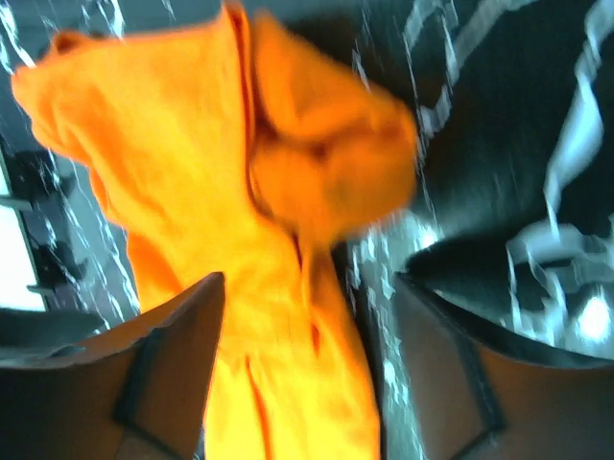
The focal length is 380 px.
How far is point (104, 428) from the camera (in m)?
0.06
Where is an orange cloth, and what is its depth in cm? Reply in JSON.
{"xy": [237, 150], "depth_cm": 14.8}
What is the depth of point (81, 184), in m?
0.31
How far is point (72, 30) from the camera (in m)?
0.23
